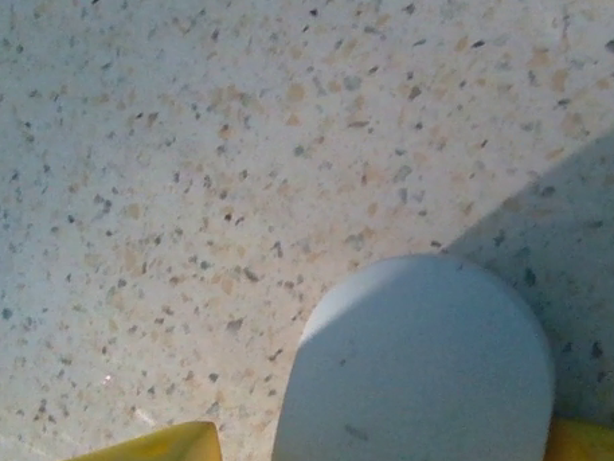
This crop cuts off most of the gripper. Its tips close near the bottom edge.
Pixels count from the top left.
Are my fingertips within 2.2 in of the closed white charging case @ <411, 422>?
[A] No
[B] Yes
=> [B] Yes
